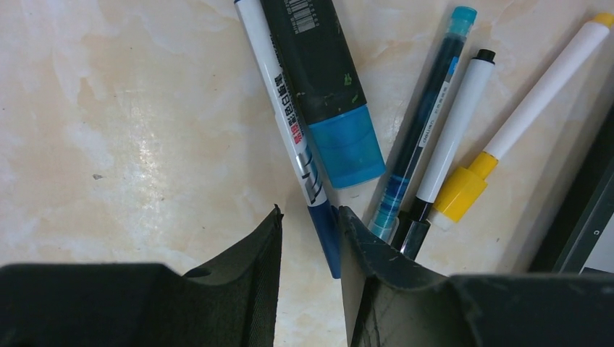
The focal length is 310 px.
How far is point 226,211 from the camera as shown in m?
0.158

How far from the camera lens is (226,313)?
0.157ft

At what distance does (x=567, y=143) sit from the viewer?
0.151 m

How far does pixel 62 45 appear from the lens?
13.4 centimetres

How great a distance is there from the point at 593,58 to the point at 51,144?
0.254 m

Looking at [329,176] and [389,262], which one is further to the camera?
[329,176]

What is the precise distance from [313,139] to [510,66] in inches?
3.77

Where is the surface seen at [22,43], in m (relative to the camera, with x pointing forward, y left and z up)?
(0.134, 0.125, 0.056)

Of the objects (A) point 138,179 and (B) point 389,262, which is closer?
(B) point 389,262

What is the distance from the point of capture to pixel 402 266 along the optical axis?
80 mm

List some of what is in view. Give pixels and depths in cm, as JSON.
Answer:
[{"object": "black cap", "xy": [410, 237], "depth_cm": 15.3}, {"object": "teal pen", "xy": [424, 123], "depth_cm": 13.9}, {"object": "blue cap", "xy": [347, 145], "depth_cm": 13.5}, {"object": "navy cap", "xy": [327, 238], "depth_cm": 15.4}, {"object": "yellow cap", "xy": [459, 194], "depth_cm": 14.7}]

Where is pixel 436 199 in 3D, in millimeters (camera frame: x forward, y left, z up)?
(151, -60, -12)

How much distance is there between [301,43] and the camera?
0.404ft

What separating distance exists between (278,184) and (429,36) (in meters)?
0.096

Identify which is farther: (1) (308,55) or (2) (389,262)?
(1) (308,55)

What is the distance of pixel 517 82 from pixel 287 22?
4.23 inches

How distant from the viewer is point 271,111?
14.4 centimetres

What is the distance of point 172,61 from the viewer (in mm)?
137
